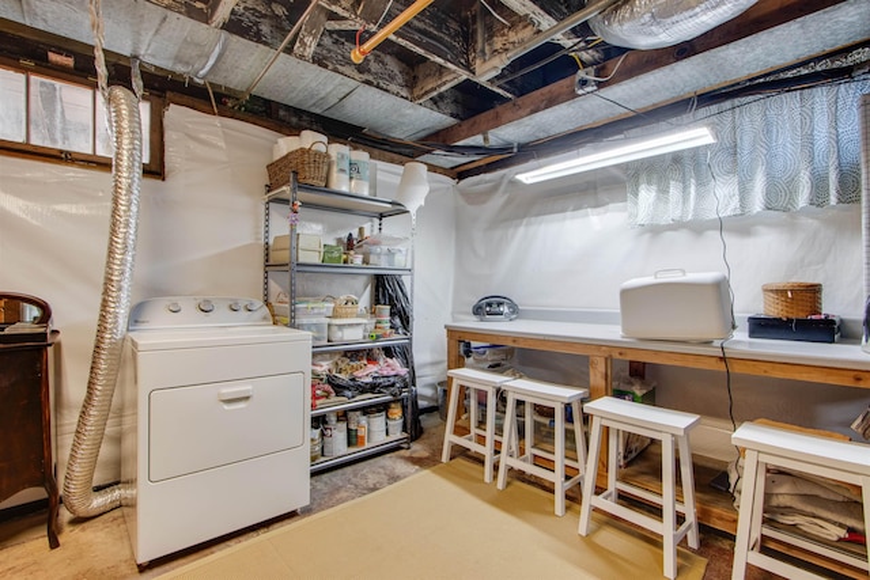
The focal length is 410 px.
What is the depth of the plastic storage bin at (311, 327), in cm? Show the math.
Endpoints: (295, 326), (328, 326)
Real size ≈ 20.5 cm
Size in the image = 328 − 295 = 33 px
Depth = focal length × real size ÷ size in the image = 410 × 20.5 ÷ 33 = 254.7 cm
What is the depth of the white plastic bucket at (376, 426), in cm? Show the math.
Endpoints: (376, 412), (377, 443)
Real size ≈ 21.7 cm
Size in the image = √((377 − 376)² + (443 − 412)²) = 31 px
Depth = focal length × real size ÷ size in the image = 410 × 21.7 ÷ 31 = 287.0 cm
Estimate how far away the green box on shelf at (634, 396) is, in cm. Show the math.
Endpoints: (612, 395), (655, 395)
Real size ≈ 26.7 cm
Size in the image = 655 − 612 = 43 px
Depth = focal length × real size ÷ size in the image = 410 × 26.7 ÷ 43 = 254.6 cm
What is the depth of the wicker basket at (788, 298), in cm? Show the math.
Endpoints: (762, 300), (822, 300)
Real size ≈ 29.7 cm
Size in the image = 822 − 762 = 60 px
Depth = focal length × real size ÷ size in the image = 410 × 29.7 ÷ 60 = 202.9 cm
